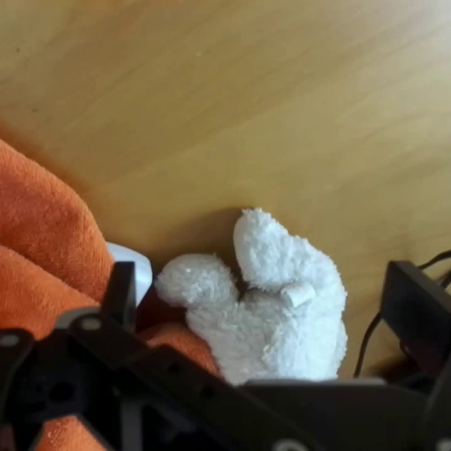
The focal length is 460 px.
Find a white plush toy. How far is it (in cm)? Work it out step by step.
Location: (273, 332)
Endpoints: (212, 352), (329, 258)
Apparent size = √((329 - 212)² + (352 - 258)²) = 150 px
Actual size ≈ 8.6 cm
Distance = focal length × actual size / apparent size = 460 × 8.6 / 150 = 26.4 cm
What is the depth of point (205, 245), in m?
0.291
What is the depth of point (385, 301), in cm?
15.9
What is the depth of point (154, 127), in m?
0.243
